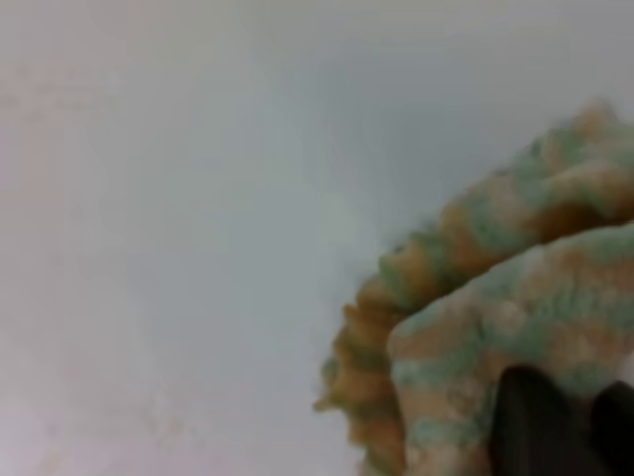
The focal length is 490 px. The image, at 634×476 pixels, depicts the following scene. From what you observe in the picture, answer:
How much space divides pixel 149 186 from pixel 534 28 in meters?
0.184

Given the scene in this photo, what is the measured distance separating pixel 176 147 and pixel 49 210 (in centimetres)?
5.7

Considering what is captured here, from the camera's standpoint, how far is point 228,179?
20.8 cm

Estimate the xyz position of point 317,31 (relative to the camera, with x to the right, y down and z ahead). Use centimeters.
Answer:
(0.1, -9.1, 22.6)

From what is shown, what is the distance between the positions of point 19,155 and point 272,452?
0.157 metres

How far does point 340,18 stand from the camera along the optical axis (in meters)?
0.227

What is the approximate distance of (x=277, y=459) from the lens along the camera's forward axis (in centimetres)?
18.2

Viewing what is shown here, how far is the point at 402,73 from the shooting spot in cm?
22.1

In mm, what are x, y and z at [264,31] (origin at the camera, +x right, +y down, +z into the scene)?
(-24, -90, 223)

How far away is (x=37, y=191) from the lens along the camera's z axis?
20.1 cm

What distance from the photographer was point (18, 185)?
20.1cm

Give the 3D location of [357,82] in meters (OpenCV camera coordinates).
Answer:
(0.019, -0.067, 0.221)

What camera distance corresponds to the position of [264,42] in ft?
0.731

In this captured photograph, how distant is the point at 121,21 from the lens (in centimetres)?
21.8

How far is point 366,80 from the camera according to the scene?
22.1 cm
